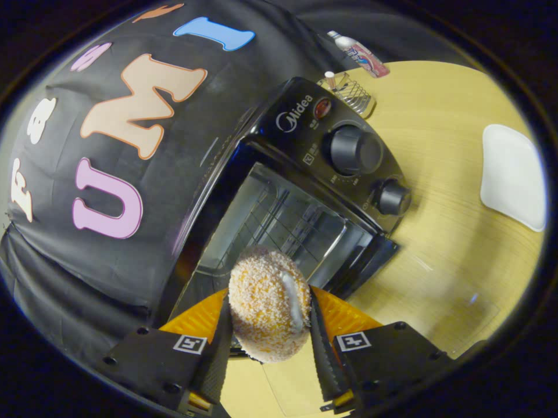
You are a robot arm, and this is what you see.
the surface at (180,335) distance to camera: 58 millimetres
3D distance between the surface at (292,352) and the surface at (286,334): 22 millimetres
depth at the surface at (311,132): 92 millimetres
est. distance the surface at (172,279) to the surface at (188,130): 576 millimetres
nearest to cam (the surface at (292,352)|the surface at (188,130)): the surface at (292,352)
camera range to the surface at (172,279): 92 millimetres
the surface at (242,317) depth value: 93 millimetres
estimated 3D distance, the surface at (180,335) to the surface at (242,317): 43 millimetres
